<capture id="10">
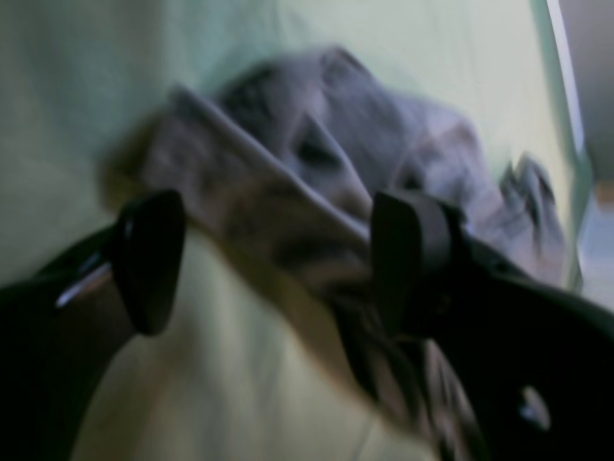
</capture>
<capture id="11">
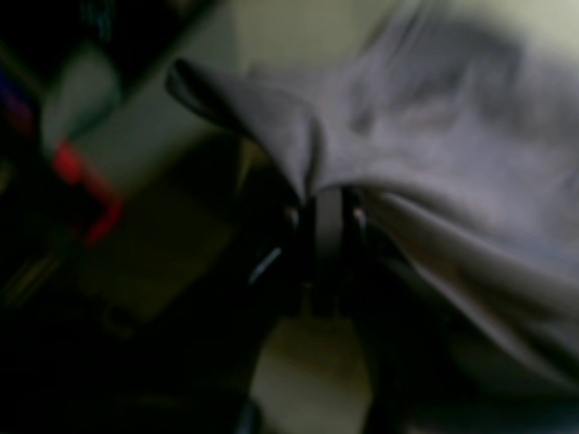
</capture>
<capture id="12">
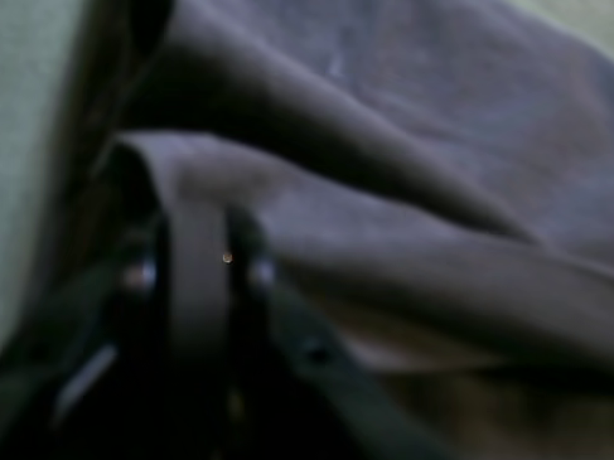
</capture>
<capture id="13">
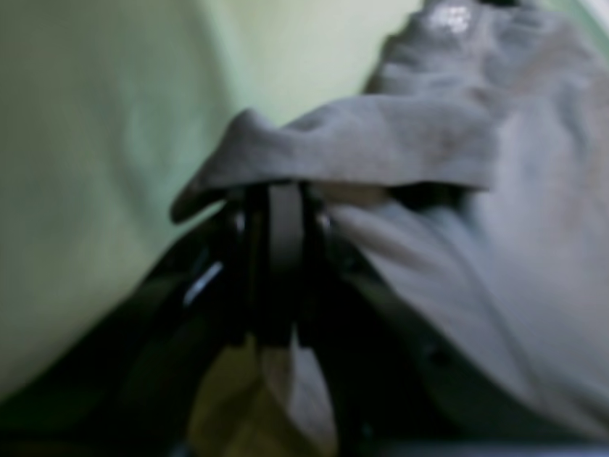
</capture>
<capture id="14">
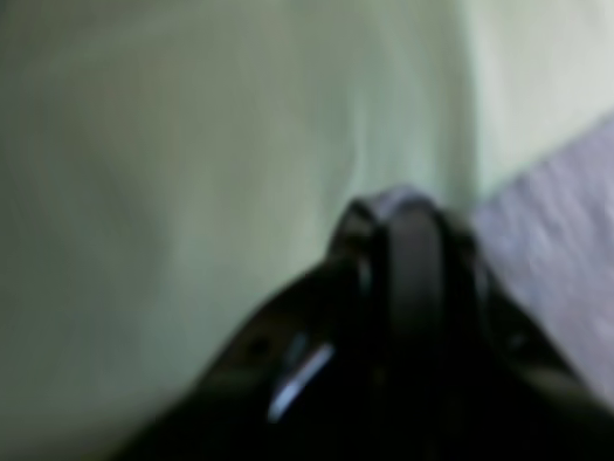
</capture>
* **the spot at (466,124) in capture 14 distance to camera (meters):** 0.33
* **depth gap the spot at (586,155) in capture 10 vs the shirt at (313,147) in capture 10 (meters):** 0.46
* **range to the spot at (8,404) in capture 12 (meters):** 0.07
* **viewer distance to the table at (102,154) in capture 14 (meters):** 0.25
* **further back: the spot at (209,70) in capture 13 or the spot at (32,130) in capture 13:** spot at (209,70) in capture 13
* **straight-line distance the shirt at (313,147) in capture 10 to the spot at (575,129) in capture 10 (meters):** 0.61
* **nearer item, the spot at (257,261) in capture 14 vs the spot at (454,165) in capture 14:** spot at (257,261) in capture 14
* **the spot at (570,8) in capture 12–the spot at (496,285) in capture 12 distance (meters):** 0.13
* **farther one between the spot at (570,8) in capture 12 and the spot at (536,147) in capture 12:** spot at (570,8) in capture 12
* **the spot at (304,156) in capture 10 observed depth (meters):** 0.18
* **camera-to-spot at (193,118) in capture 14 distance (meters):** 0.27
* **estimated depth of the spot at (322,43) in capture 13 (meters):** 0.30
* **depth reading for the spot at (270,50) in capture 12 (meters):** 0.18
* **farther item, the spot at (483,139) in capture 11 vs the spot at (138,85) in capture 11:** spot at (483,139) in capture 11
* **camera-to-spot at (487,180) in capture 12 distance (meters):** 0.21
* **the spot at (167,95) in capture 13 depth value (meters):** 0.24
